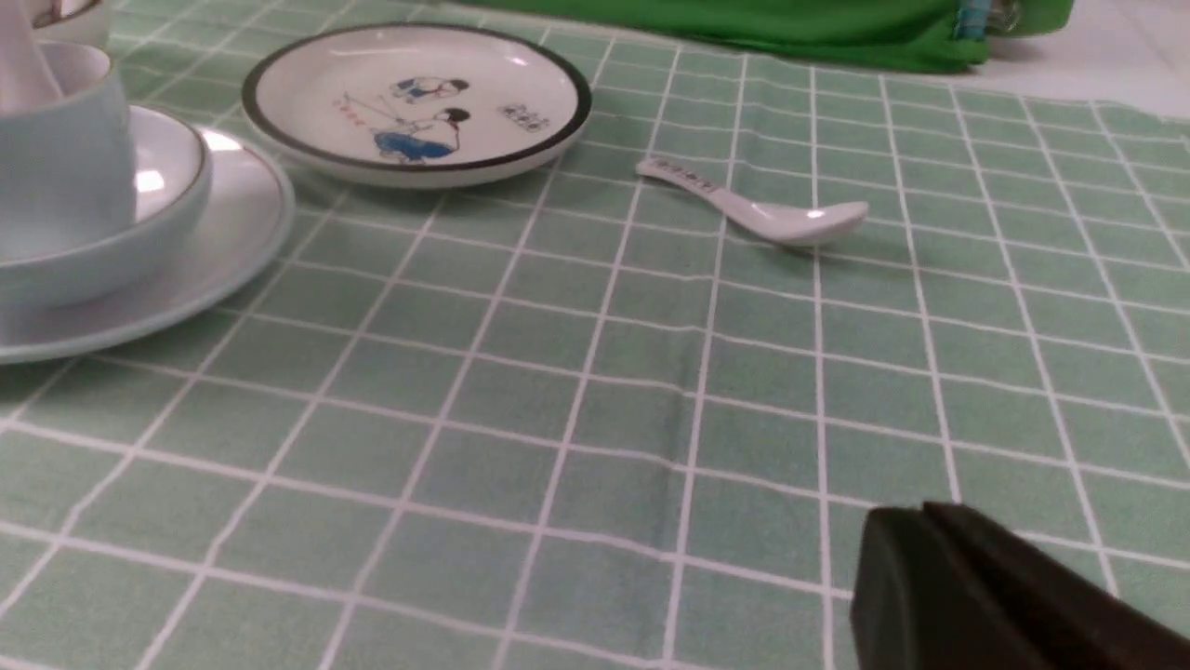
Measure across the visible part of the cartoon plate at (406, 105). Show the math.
Actual size: about 18.5 cm
Edge pixels: (241, 97), (589, 113)
Size in pixels = sqrt((589 - 241)^2 + (113 - 97)^2) = 348 px
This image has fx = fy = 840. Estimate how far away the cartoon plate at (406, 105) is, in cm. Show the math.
Distance from the camera = focal length * actual size / size in pixels = 840 * 18.5 / 348 = 44.7 cm
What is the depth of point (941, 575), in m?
0.092
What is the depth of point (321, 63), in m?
0.509
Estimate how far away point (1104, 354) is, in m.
0.386
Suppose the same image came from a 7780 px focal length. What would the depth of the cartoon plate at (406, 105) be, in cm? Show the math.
Distance from the camera = focal length * actual size / size in pixels = 7780 * 18.5 / 348 = 413.6 cm
